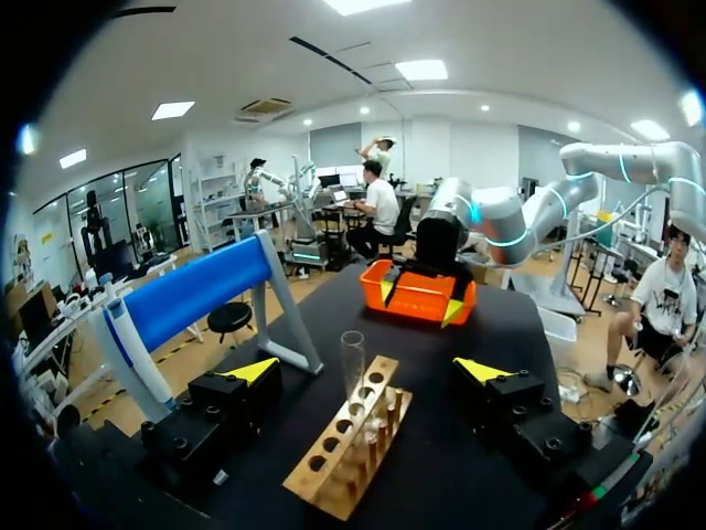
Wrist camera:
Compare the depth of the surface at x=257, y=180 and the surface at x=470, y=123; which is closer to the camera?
the surface at x=257, y=180
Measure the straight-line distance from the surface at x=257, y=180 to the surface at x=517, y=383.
2.96 meters
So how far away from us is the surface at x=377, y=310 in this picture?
0.62 meters
